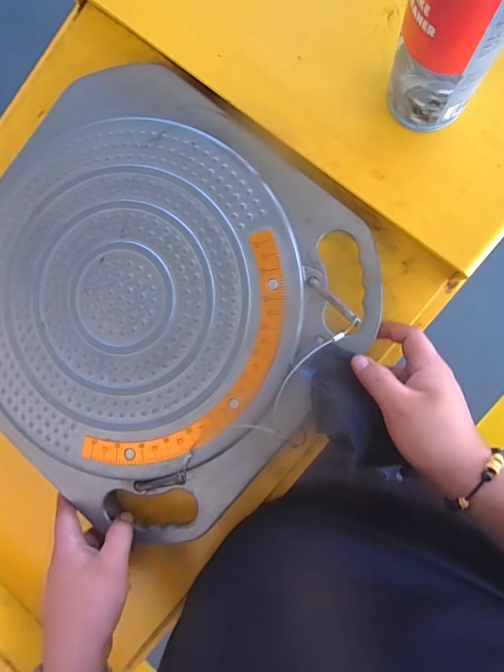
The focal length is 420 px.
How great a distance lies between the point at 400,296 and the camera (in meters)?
0.396

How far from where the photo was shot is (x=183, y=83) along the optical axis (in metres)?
0.390

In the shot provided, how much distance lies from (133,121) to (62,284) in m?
0.168

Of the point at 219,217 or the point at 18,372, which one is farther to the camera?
the point at 18,372

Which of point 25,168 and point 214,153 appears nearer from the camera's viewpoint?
point 214,153

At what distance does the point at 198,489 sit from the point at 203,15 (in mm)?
442

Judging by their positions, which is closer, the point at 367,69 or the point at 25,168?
the point at 367,69

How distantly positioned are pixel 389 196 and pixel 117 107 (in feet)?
0.896

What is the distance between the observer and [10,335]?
413 millimetres

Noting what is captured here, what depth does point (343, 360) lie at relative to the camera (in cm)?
37.0

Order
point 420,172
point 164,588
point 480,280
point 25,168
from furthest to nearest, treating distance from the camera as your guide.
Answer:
point 480,280, point 164,588, point 25,168, point 420,172

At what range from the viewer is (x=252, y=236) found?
0.361m

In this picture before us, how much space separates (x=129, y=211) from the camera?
1.252 ft

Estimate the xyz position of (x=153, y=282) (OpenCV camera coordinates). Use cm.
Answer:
(-9.1, -5.1, 38.3)

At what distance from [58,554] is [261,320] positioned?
283 millimetres

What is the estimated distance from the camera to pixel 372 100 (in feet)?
1.108

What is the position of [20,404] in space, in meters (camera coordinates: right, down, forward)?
(-0.225, 0.064, 0.414)

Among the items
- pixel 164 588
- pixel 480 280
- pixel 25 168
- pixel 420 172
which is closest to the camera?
pixel 420 172

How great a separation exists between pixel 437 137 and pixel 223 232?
0.196 meters

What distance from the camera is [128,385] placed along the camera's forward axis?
1.294 ft

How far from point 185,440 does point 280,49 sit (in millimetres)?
359

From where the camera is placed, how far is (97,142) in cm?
38.0

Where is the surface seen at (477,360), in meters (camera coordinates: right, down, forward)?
(0.757, 0.076, 1.395)
